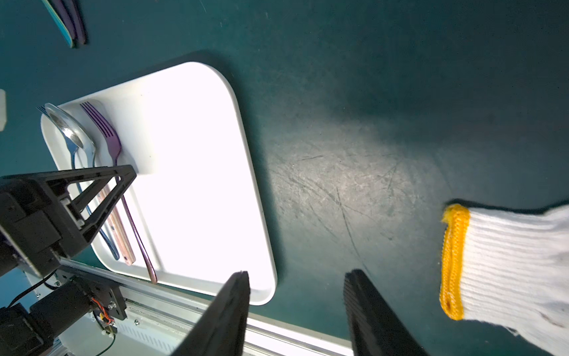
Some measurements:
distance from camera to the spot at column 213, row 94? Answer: 7.3 in
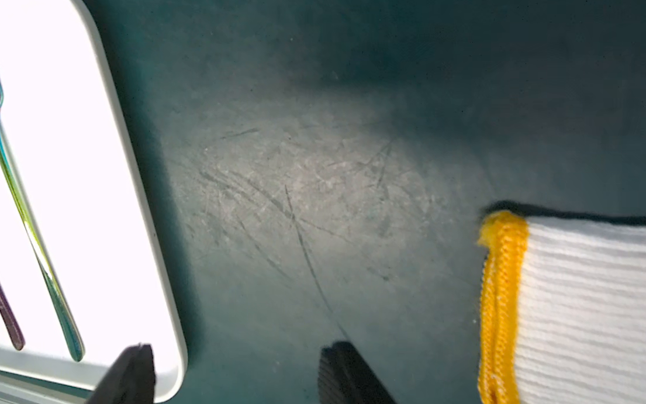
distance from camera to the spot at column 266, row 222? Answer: 6.9 in
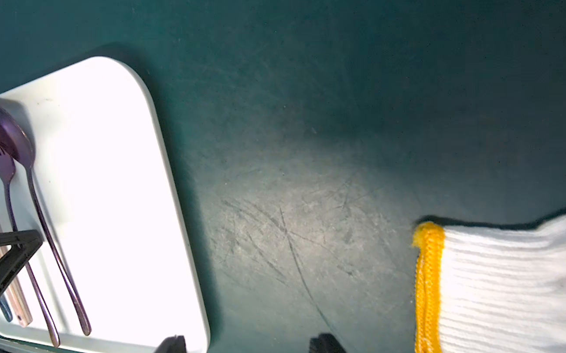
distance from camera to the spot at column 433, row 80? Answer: 5.9 in
